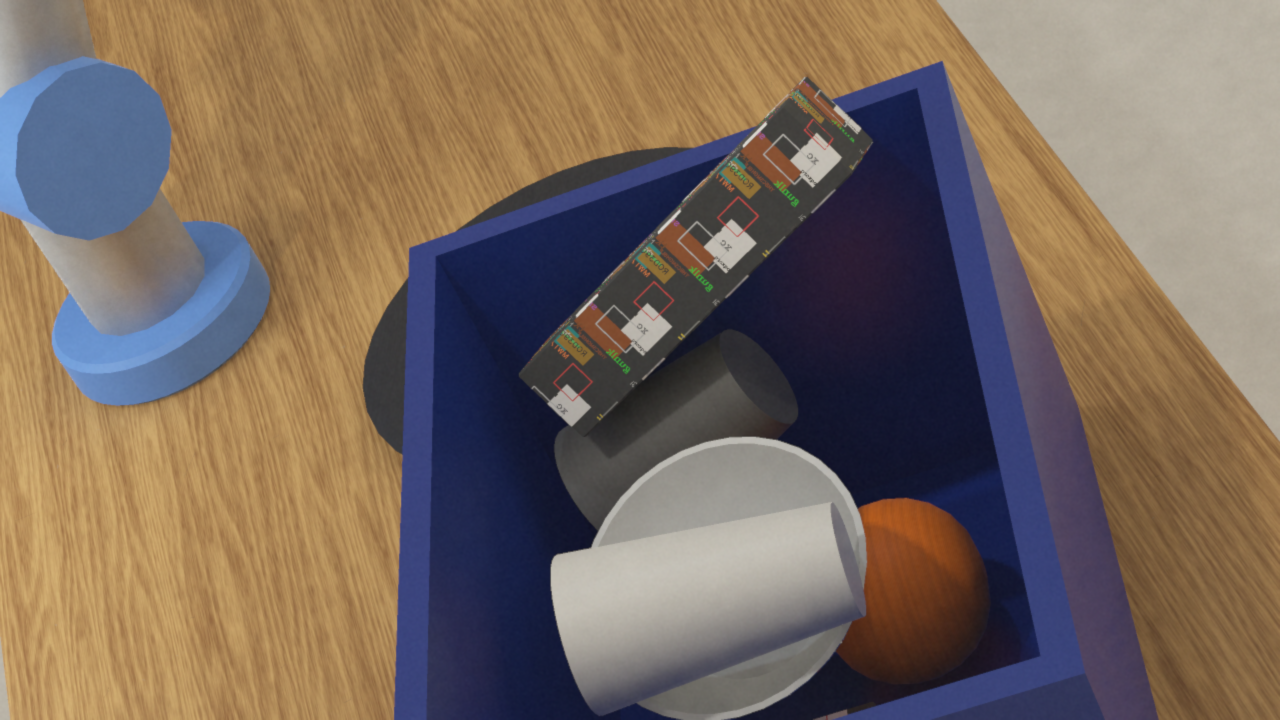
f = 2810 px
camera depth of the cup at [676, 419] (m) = 1.26
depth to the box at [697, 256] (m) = 1.22
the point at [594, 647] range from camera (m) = 1.11
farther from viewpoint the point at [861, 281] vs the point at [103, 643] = point at [103, 643]
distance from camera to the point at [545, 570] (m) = 1.29
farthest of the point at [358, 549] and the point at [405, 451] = point at [358, 549]
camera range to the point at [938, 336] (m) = 1.33
